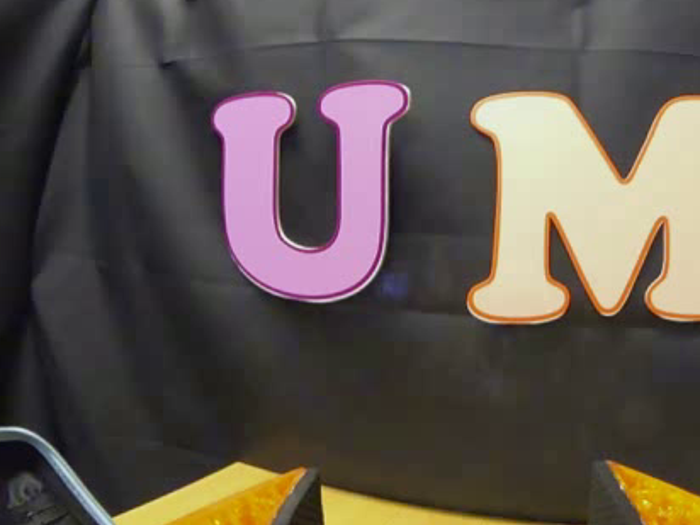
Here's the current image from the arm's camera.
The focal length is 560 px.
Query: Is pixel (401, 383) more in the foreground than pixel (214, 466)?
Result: yes
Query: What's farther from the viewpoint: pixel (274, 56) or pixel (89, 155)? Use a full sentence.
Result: Measured from the camera, the farther of pixel (274, 56) and pixel (89, 155) is pixel (89, 155).
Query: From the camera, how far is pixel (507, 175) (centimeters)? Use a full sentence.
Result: Pixel (507, 175) has a depth from the camera of 62.9 cm.
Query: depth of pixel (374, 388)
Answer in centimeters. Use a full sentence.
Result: Along the camera's viewing axis, pixel (374, 388) is 70.4 cm out.
